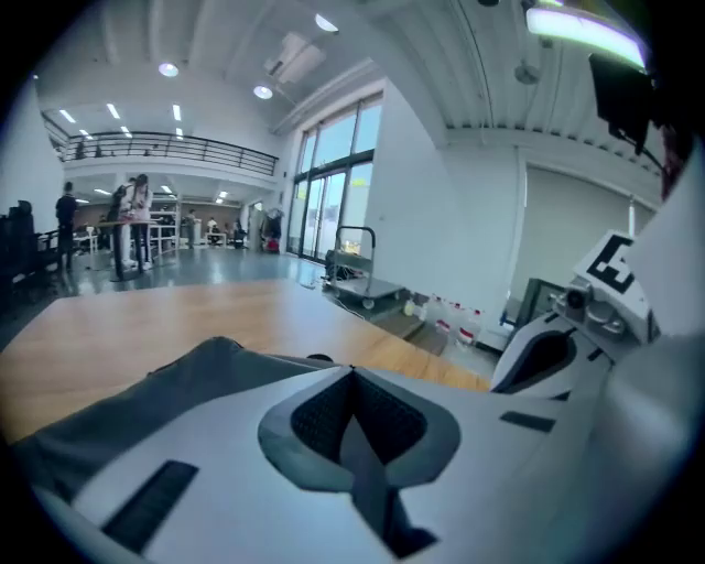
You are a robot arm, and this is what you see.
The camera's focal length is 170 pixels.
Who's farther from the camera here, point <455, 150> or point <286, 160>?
Point <286, 160>

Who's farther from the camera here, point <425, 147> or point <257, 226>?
Point <257, 226>

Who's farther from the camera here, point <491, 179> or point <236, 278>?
Point <236, 278>

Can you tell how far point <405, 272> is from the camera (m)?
2.58 meters

